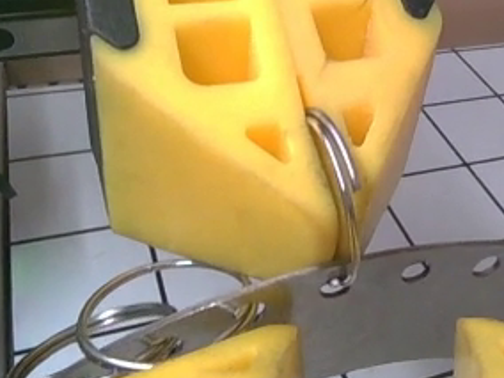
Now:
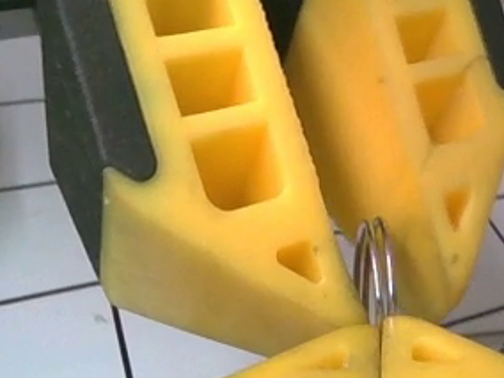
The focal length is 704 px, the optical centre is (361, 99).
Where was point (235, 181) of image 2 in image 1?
moved
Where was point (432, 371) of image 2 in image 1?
on the gripper
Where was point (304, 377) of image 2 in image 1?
on the gripper
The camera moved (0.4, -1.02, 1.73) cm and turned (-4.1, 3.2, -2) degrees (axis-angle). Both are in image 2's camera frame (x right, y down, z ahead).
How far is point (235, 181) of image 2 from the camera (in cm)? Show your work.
Same point in image 1: it moved, so can't triangulate
Depth by eye ~ 9.8 cm
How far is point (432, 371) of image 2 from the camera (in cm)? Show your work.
Same point in image 1: it moves with the camera, so can't triangulate
Depth by eye ~ 7.4 cm
